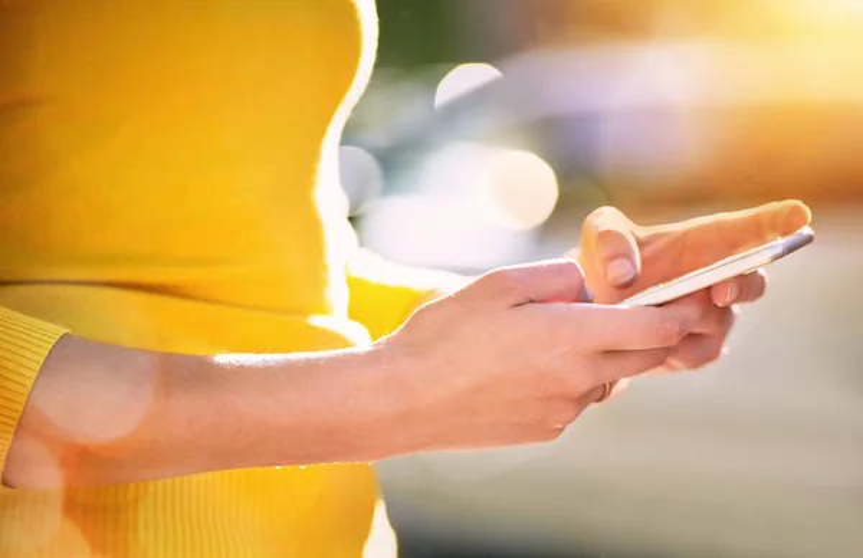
- sensor-to-white smartphone at pixel (722, 271) distance (cm): 69.5
